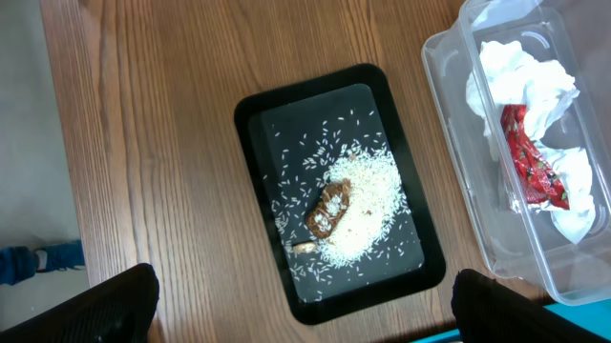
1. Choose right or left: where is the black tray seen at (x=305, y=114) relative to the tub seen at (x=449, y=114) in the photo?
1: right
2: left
2
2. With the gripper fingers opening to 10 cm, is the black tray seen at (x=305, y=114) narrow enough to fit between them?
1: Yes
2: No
2
